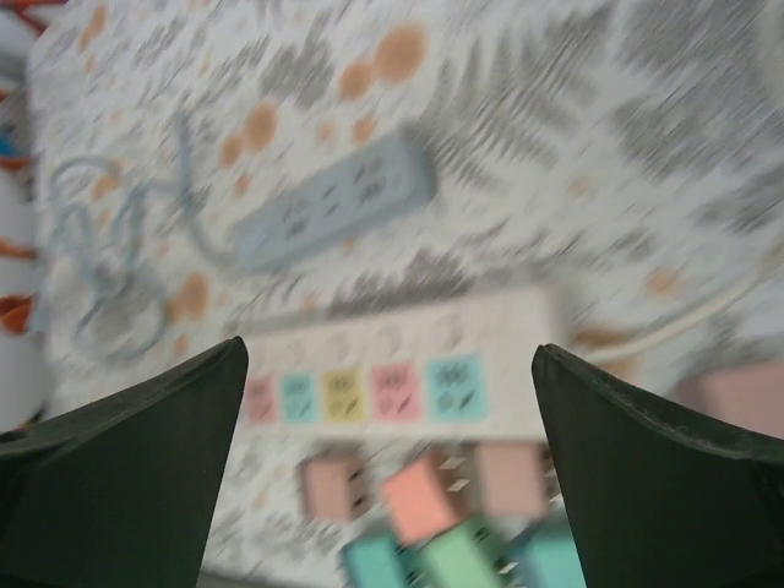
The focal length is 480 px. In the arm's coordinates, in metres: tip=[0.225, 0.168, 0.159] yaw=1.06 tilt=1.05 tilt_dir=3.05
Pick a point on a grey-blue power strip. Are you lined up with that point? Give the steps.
Grey-blue power strip: at (331, 203)
Where the gripper would land if lowered straight down: (525, 338)
Error right in the image: about -0.135 m
Error up in the image: about 0.087 m
Image right, in the arm's axes = (cos(yaw), sin(yaw)) = (cos(1.06), sin(1.06)) = (0.489, 0.872)
Image up, in the arm's axes = (-sin(yaw), cos(yaw)) = (-0.872, 0.489)
Move = error right * image right + error up * image up = -0.135 * (0.489, 0.872) + 0.087 * (-0.872, 0.489) = (-0.142, -0.075) m
Target = tip + move = (0.225, 0.168) + (-0.142, -0.075) = (0.083, 0.093) m
Length of the move = sqrt((-0.142)^2 + (-0.075)^2) = 0.161 m
Lined up (within 0.02 m)? 0.161 >= 0.02, so no
